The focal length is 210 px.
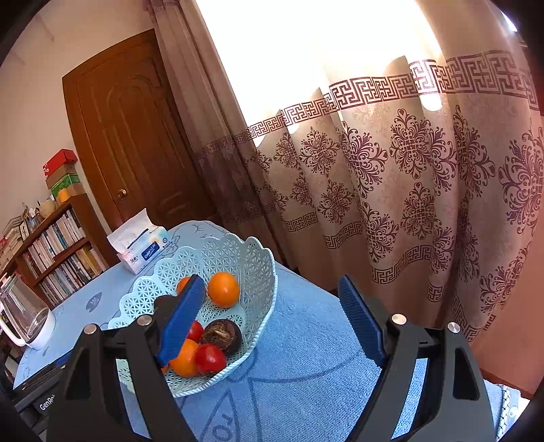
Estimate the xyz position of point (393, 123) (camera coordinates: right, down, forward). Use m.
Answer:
(0.233, -0.188, 0.313)

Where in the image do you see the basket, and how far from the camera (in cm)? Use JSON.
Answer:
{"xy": [238, 258], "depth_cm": 25.5}

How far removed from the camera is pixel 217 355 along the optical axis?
0.138 metres

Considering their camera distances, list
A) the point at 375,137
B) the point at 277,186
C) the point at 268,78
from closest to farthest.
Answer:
the point at 375,137
the point at 268,78
the point at 277,186

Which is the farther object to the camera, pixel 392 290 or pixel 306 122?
pixel 306 122

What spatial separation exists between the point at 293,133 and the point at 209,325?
1.625 feet

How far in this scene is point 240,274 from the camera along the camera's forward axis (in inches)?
9.76

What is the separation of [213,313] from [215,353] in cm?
8.8

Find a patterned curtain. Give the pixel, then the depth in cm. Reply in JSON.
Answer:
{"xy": [408, 170], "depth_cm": 35.5}

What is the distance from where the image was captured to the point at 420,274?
45.0 centimetres

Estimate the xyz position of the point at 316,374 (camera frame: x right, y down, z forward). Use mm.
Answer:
(35, 116, 126)

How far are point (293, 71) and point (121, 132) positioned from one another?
1218 millimetres

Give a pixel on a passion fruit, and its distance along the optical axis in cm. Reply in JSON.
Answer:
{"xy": [222, 336], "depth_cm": 16.4}

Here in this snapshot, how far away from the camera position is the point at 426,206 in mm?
374

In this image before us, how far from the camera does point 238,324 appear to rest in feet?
0.656

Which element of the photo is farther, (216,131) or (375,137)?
(216,131)

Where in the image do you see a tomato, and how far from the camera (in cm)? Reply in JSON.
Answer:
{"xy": [210, 359], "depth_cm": 13.3}

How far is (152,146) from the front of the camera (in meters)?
1.171

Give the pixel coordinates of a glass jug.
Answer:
(27, 316)

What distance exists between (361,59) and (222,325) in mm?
446

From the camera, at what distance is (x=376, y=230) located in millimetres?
386

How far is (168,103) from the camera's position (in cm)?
114.0
